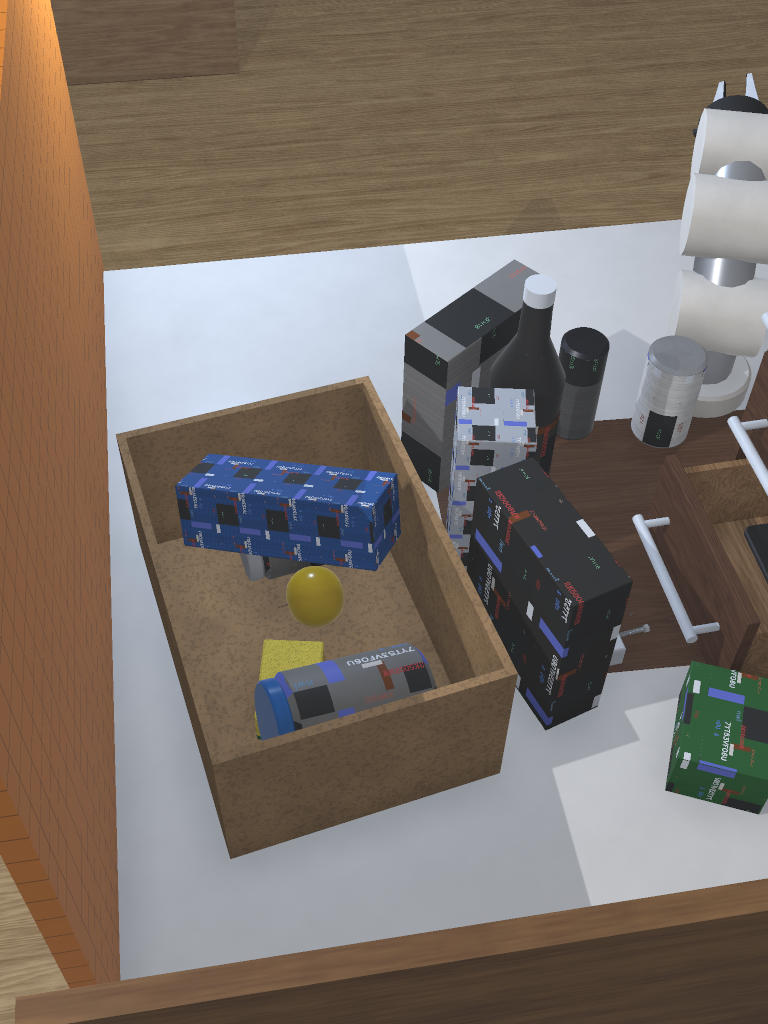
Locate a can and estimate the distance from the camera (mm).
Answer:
(669,391), 1337 mm

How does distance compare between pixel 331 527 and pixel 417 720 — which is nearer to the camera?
pixel 417 720

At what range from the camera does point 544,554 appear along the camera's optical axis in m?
1.043

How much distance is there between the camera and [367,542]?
1091mm

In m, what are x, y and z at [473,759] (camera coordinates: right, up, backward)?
(0.081, -0.224, -1.092)

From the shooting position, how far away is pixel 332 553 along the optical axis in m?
1.110

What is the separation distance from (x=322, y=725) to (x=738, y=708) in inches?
15.75

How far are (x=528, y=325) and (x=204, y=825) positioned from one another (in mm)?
553

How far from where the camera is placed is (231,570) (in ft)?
4.197

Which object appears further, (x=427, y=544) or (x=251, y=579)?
(x=251, y=579)

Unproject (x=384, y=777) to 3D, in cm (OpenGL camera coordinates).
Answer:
(0.0, -23.2, -105.8)

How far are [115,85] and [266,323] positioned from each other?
2.177 metres

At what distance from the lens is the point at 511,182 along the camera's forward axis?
312.4cm

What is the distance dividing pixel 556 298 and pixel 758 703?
26.22 inches

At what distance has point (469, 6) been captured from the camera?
372.8 centimetres

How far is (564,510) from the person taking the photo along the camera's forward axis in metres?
1.076

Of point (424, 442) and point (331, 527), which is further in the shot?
point (424, 442)

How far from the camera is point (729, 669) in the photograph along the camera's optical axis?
113.6 centimetres
